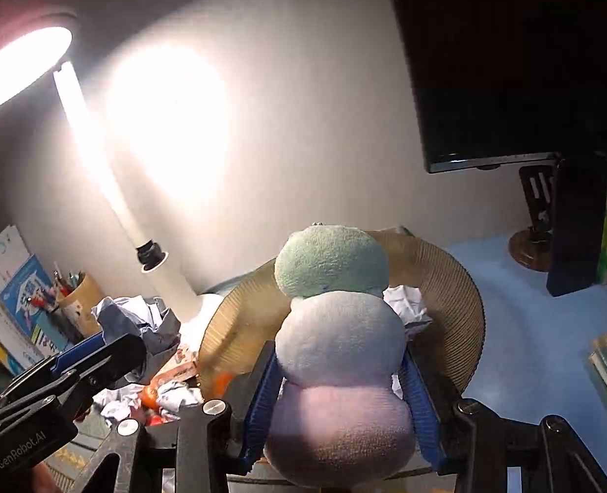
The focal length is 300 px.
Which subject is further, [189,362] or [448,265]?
[189,362]

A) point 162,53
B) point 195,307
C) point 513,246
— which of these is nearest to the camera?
point 162,53

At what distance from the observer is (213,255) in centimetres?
45.1

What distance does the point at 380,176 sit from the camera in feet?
1.18

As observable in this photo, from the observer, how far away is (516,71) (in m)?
0.17

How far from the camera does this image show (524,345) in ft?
0.76

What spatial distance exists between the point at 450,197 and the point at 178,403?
0.41 meters

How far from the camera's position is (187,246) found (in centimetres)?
44.7

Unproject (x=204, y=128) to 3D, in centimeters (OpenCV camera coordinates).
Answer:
(-12.7, -15.0, 34.8)

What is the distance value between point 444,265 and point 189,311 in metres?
0.35

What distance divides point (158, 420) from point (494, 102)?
1.542 ft

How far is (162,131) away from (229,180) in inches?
4.72

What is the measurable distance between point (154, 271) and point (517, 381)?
1.437ft

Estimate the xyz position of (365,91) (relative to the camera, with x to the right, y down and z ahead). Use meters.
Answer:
(0.066, -0.178, 0.307)

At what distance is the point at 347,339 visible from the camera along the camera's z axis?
97mm

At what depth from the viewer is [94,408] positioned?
0.34 meters

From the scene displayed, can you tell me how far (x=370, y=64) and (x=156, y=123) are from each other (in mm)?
277

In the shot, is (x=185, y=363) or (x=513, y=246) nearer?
(x=185, y=363)

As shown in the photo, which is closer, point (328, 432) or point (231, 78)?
point (328, 432)

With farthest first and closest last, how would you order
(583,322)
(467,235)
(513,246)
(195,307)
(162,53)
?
(195,307)
(467,235)
(513,246)
(162,53)
(583,322)

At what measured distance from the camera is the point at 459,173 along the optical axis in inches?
13.46

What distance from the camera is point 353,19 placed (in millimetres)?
262

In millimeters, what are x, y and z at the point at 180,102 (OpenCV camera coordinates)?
(-159, -183, 330)
